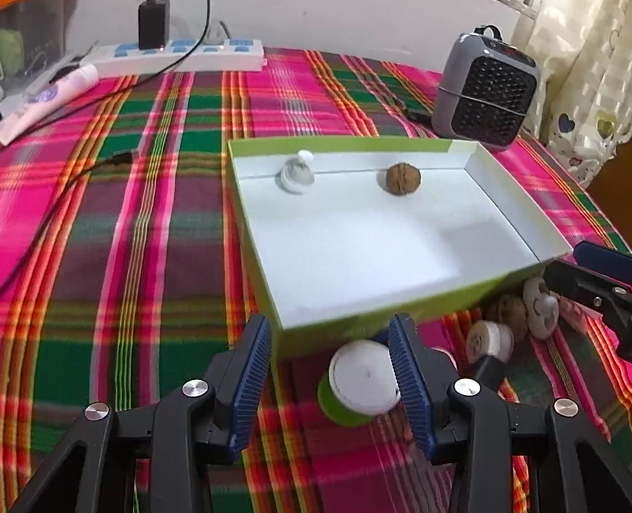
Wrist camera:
farthest of point 278,128 and point 370,237 = point 278,128
farther object (point 475,47 | point 306,295) = point 475,47
camera-nearest of point 367,32 and point 94,436 = point 94,436
